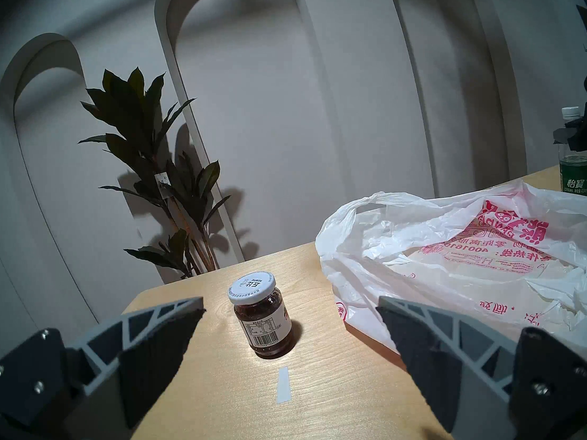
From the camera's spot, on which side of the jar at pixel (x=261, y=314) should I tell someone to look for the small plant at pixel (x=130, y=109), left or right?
Left.

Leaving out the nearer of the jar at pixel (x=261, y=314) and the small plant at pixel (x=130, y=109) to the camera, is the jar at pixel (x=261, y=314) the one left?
No.

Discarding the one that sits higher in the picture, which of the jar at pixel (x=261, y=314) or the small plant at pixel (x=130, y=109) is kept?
The jar.

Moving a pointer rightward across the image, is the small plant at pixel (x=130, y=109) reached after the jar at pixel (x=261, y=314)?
No.

